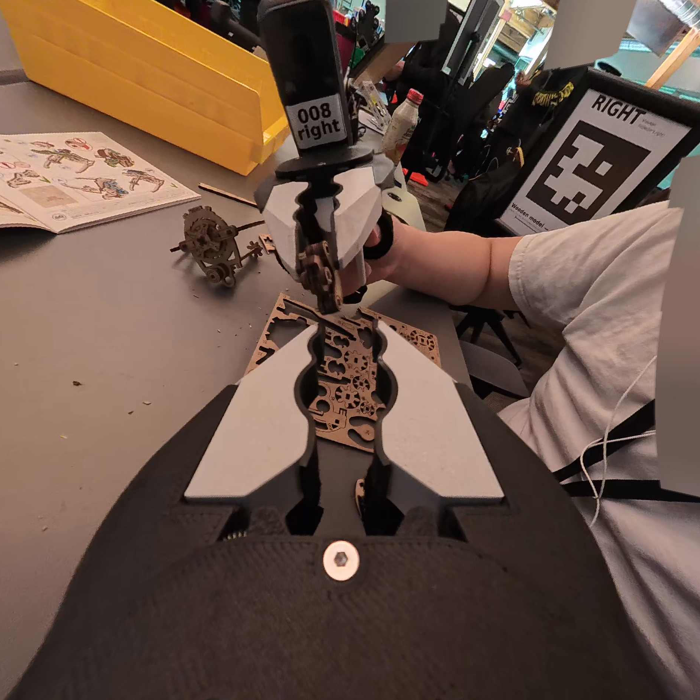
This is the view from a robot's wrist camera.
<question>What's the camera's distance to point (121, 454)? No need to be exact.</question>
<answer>16 centimetres.</answer>
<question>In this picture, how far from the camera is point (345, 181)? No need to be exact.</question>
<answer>18 centimetres.</answer>
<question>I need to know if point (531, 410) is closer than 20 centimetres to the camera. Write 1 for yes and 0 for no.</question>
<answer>0</answer>
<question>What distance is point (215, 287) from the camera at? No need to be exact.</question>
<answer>27 centimetres.</answer>
